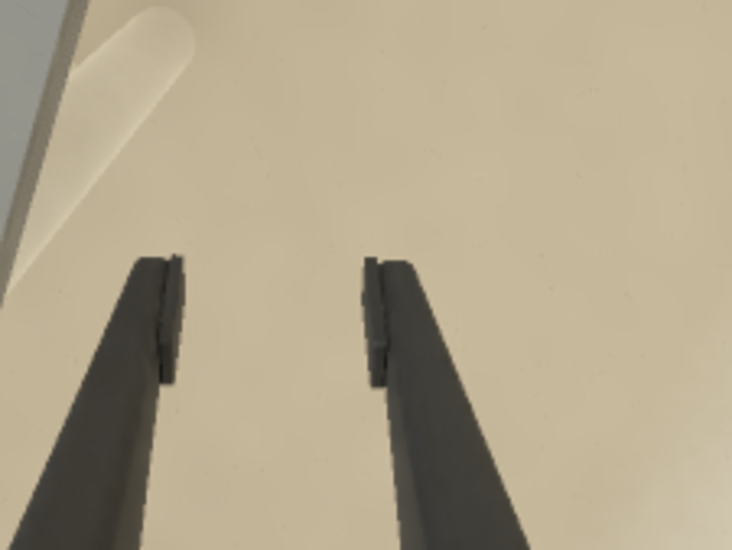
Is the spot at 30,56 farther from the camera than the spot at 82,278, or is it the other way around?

The spot at 82,278

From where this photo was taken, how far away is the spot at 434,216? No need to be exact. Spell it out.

One hundred thirty-nine centimetres

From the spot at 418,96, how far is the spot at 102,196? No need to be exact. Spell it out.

Forty-five centimetres

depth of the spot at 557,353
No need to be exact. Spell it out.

One hundred forty-seven centimetres

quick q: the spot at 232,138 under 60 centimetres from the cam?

No

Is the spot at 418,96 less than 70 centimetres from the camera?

No

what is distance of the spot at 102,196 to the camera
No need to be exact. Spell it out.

One hundred forty centimetres

